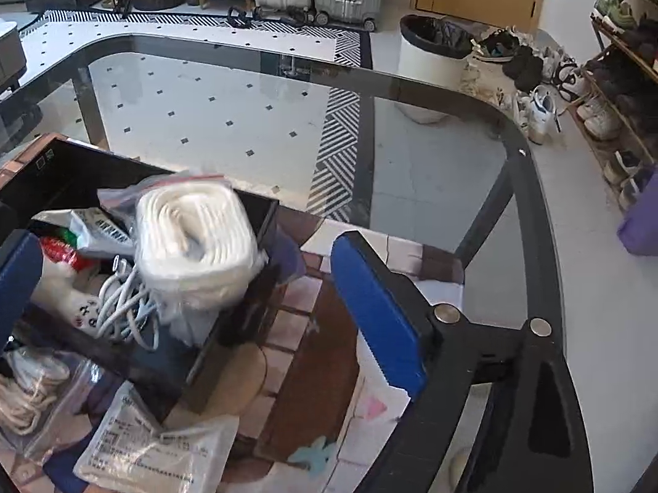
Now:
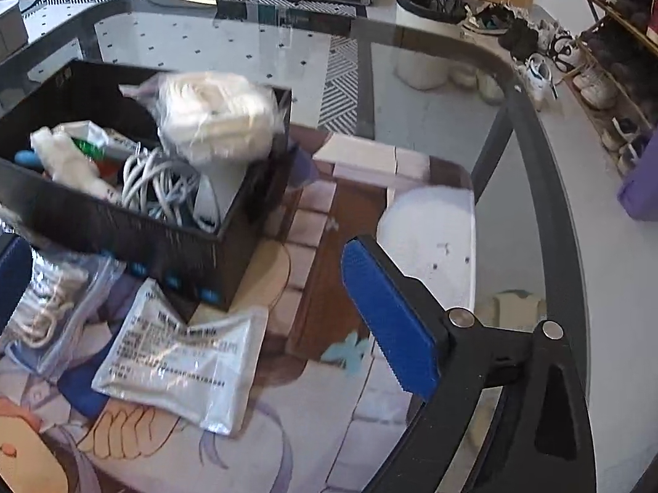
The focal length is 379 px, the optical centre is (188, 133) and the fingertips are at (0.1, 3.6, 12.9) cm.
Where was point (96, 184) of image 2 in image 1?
[71, 299]
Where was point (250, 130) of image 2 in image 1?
[224, 284]
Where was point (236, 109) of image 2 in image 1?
[212, 252]
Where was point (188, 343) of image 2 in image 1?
[161, 444]
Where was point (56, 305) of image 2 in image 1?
[39, 400]
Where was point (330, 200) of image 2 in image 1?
[314, 299]
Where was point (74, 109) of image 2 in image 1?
[62, 181]
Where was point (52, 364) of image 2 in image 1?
[37, 450]
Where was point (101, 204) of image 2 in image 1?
[75, 329]
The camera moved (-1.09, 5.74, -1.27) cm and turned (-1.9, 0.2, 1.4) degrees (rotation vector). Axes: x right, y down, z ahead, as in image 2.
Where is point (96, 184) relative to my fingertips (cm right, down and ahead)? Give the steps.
In image 1: (71, 299)
Lens distortion: too large to triangulate
Estimated depth ≈ 22.1 cm
Right of the camera ≈ -5.5 cm
Down from the camera ≈ 3.1 cm
Offset = (right, down, depth) − fingertips = (-5.5, 3.1, 22.1) − (0.1, 3.6, 12.9) = (-5.6, -0.5, 9.2) cm
Between the fingers? no
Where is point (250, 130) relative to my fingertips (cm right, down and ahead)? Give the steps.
In image 1: (224, 284)
Lens distortion: small
With the camera's turn undone = (224, 284) rotated by (1.9, -0.2, -1.4) degrees = (226, 269)
Parallax in y = 269 − 130 = 139 px
Pixels from centre = 269 − 133 = 136 px
Depth = (focal length × move down − pixels from centre × move ahead) ÷ parallax = (379 × 5.74 − 136 × (-1.27)) ÷ 139 = (2175.46 − (-172.72)) ÷ 139 = 2348.18 ÷ 139 = 16.9 cm
Right of the camera = (x − centre x) × depth ÷ focal length = (250 − 188) × 16.9 ÷ 379 = 2.8 cm
Down from the camera = (y − centre y) × depth ÷ focal length = (130 − 133) × 16.9 ÷ 379 = -0.1 cm
Offset = (right, down, depth) − fingertips = (2.8, -0.1, 16.9) − (0.1, 3.6, 12.9) = (2.7, -3.7, 4.0) cm
Between the fingers? no
